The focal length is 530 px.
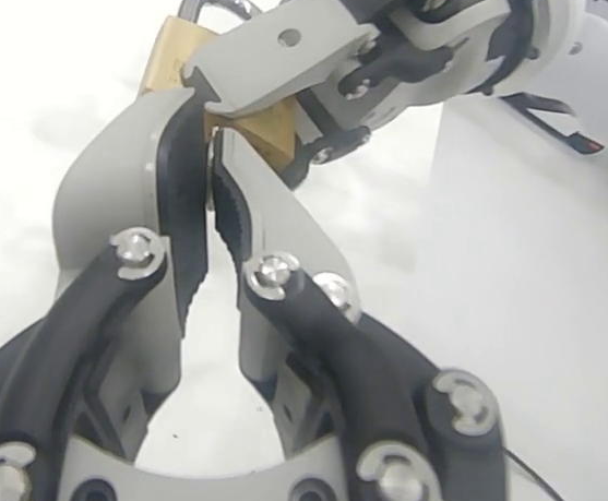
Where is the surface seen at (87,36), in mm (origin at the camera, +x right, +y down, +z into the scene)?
(-168, -165, 370)

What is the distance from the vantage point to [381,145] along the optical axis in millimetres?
507

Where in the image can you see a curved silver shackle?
[211, 2]

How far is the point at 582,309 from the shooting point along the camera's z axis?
1.883m

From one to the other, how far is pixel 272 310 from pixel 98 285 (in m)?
0.029

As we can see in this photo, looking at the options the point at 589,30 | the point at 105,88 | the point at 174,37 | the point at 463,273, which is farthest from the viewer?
the point at 463,273

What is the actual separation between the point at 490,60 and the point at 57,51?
296mm

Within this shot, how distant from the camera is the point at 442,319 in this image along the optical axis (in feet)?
4.805

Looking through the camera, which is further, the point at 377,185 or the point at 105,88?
the point at 377,185

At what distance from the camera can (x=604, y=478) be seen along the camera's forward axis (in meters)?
1.468

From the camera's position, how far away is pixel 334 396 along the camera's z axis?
3.17 inches

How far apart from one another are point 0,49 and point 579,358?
177.1 cm

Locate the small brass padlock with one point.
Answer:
(164,54)

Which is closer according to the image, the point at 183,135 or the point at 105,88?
the point at 183,135

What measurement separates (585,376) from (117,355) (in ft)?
5.964

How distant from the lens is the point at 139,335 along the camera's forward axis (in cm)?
9.0

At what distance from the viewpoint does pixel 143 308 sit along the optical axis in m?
0.088

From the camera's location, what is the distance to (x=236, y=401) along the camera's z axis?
289 mm

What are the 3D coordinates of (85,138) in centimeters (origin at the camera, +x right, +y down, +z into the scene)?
(-14.2, -7.1, 32.0)
